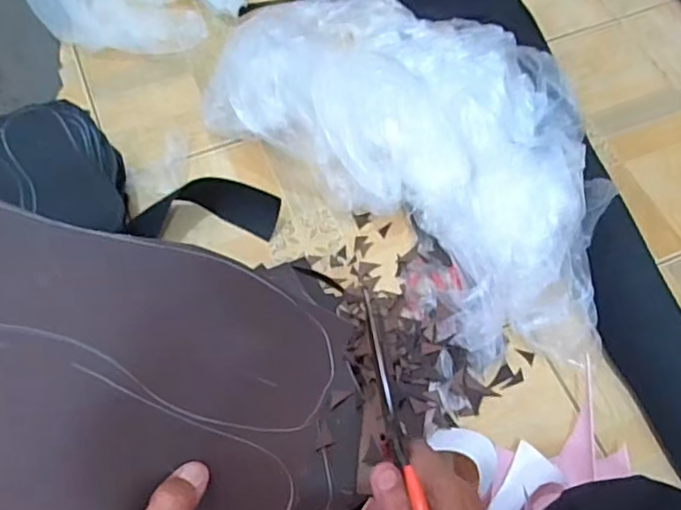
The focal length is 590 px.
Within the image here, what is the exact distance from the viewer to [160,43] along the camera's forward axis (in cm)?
92.8

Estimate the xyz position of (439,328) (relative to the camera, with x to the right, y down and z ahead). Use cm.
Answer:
(11.5, 8.7, 67.4)

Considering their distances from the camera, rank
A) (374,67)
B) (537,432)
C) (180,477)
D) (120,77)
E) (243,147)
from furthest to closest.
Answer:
1. (120,77)
2. (243,147)
3. (374,67)
4. (537,432)
5. (180,477)

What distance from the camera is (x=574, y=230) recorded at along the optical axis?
691mm

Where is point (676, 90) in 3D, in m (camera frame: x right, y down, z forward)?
(0.500, -0.241, 0.894)

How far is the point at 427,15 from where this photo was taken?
96.0 cm

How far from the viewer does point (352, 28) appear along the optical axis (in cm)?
93.9

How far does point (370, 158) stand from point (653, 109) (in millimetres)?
447

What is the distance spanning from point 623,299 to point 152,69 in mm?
750

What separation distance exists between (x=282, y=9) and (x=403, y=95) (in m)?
0.334

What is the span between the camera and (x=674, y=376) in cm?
63.9

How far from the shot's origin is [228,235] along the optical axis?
76.0 cm

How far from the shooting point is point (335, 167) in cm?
77.0

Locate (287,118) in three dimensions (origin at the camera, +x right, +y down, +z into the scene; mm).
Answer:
(-64, -163, 750)

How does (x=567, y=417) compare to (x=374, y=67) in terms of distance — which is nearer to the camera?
(x=567, y=417)

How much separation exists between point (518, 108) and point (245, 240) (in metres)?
0.399

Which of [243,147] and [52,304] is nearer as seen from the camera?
[52,304]

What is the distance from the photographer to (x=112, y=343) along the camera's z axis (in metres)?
0.356

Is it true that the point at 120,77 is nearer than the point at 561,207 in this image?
No

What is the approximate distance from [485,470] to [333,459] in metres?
0.159

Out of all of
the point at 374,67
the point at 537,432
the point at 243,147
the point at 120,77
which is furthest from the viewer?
the point at 120,77

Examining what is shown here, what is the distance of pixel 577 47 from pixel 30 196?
0.800 metres

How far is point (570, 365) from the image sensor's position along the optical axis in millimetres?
644
